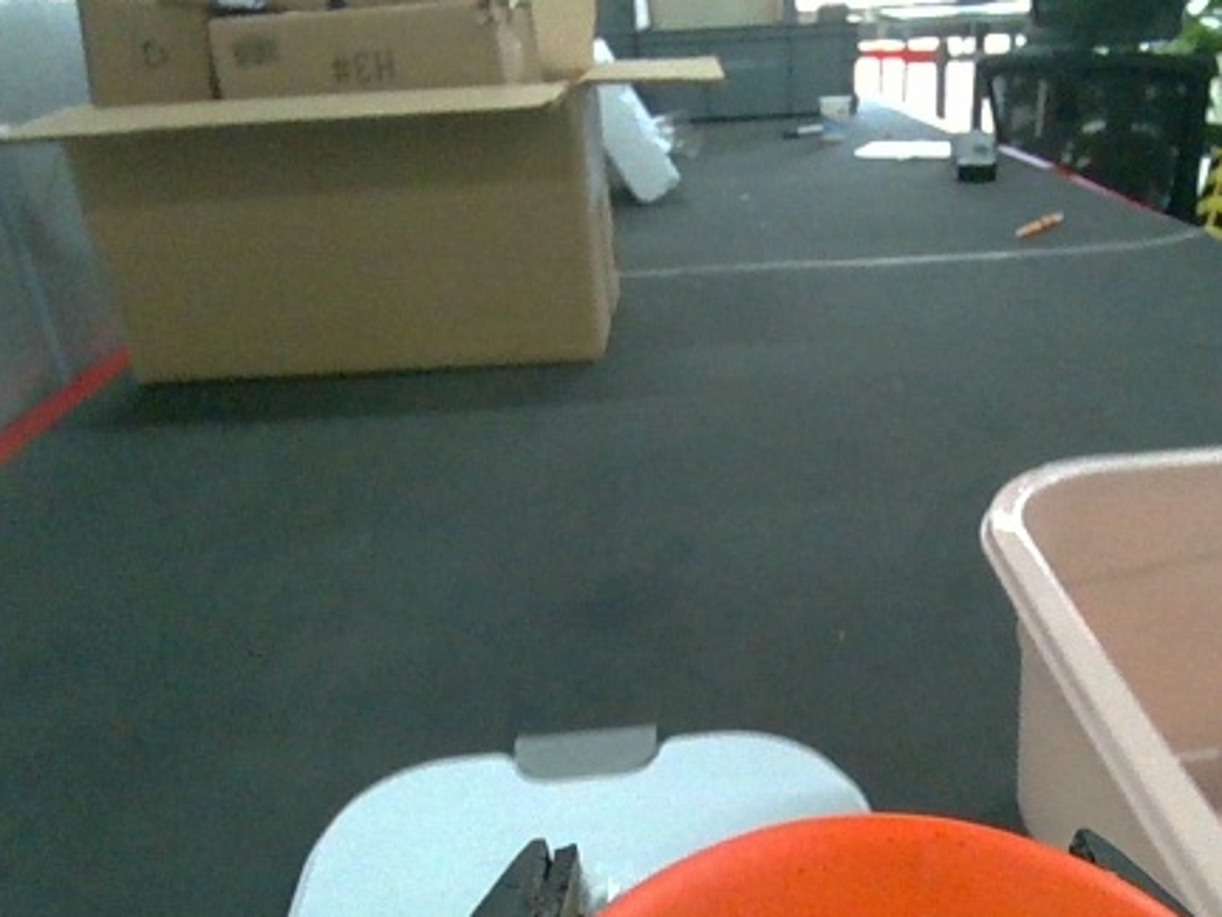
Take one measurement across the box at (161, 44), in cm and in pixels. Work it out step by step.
Real span ≈ 11.2 cm
Edges: (83, 50), (207, 42)
Apparent span = √((207 − 83)² + (50 − 42)²) = 124 px
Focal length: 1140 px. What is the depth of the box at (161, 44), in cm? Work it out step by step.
Depth = focal length × real span / apparent span = 1140 × 11.2 / 124 = 103.0 cm
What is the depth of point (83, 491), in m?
0.894
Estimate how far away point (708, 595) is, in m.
0.689
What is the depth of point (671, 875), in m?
0.069
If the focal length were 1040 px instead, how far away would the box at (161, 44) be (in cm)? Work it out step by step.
Depth = focal length × real span / apparent span = 1040 × 11.2 / 124 = 93.9 cm
